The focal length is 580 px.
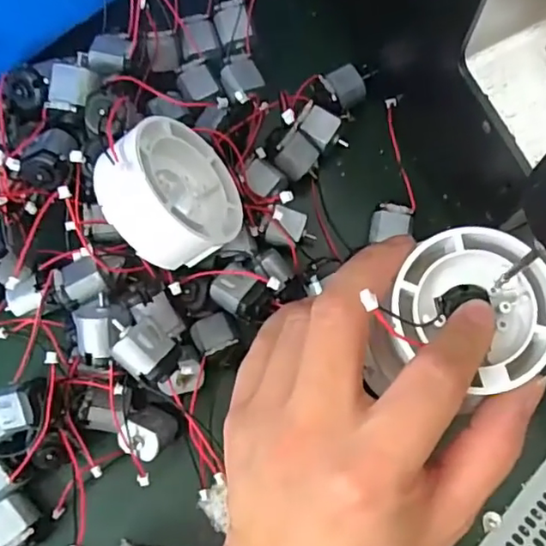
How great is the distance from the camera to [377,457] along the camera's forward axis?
0.15 m

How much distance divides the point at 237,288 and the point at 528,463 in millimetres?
150

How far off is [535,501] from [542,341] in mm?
106

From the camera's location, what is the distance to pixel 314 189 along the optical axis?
0.917 ft

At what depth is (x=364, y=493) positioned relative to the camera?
0.15m

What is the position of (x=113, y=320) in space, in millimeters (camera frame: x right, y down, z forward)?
(-60, 18, 220)

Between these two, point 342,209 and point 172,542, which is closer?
point 172,542

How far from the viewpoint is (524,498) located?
9.56 inches

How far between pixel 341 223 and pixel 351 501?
15.4 centimetres

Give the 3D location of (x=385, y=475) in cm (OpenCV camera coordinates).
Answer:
(3.0, 5.4, 15.1)

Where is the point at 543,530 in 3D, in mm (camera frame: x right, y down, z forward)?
(117, 111, 239)

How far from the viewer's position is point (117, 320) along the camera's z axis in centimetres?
22.2

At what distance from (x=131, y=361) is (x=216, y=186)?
0.254ft

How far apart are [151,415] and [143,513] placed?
45mm

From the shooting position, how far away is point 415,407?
6.00 inches

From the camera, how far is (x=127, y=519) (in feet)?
0.83

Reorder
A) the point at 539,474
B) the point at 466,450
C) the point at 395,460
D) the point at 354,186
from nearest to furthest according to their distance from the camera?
1. the point at 395,460
2. the point at 466,450
3. the point at 539,474
4. the point at 354,186

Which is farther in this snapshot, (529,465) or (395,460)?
(529,465)

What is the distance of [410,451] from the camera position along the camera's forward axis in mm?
151

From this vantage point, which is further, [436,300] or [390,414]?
[436,300]

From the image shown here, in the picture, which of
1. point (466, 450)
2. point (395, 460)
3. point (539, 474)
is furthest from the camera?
point (539, 474)

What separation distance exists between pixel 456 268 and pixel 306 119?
0.12m

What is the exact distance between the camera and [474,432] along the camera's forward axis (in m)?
0.18
